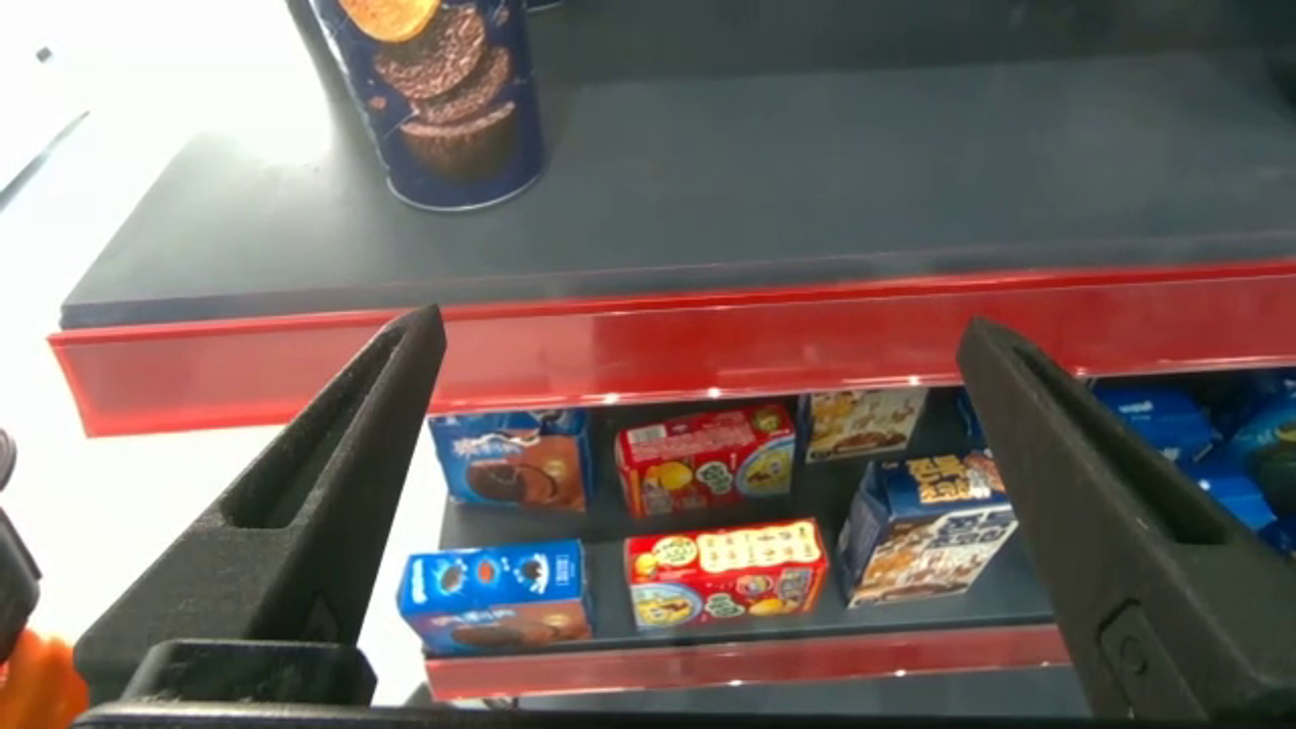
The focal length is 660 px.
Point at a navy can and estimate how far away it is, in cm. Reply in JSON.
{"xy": [434, 57], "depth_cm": 21.2}
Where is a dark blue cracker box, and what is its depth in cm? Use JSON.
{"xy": [493, 598], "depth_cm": 46.9}
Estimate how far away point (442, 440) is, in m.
0.561
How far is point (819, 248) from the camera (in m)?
0.232
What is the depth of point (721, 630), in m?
0.523
